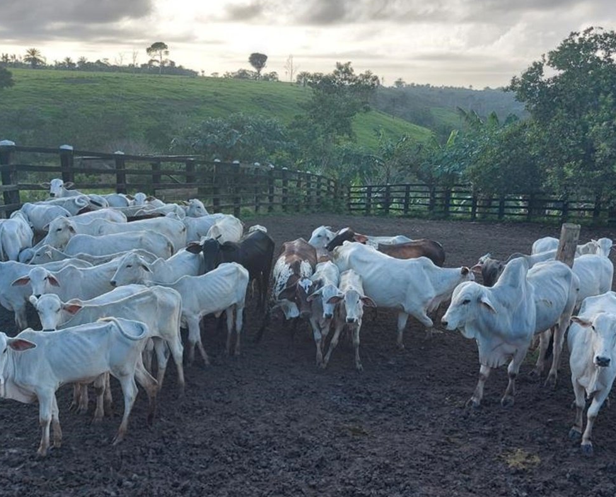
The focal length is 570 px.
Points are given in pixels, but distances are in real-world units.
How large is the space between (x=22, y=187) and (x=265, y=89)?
58.8 metres

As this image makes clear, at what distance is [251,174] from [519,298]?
15119mm

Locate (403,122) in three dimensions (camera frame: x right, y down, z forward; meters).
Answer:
(11.83, -15.68, 70.20)

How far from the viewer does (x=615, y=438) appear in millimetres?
5633

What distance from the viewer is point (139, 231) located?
958cm

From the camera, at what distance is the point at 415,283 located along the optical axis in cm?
838

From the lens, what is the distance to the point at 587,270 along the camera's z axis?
8.19 m

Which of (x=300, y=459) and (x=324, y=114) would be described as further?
(x=324, y=114)

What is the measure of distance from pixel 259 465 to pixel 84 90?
168 feet

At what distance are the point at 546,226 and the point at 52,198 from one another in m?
15.4

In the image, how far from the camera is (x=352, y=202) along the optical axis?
81.9 feet

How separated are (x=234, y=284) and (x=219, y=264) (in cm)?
114

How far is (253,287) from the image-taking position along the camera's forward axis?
1035 cm

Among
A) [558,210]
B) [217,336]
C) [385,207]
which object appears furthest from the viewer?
[385,207]

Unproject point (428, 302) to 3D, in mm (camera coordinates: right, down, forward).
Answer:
(1795, 803, 8387)

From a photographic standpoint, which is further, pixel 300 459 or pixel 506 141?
pixel 506 141

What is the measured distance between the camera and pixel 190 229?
11179mm

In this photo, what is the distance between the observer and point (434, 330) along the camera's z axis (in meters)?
8.85

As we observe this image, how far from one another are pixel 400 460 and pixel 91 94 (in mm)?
50471

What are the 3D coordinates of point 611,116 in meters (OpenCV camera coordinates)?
(9.51, -4.12, 17.43)

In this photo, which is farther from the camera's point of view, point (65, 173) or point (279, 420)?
point (65, 173)

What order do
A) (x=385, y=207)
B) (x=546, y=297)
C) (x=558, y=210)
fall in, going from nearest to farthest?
(x=546, y=297) → (x=558, y=210) → (x=385, y=207)

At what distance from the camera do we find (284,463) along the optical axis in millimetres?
5201
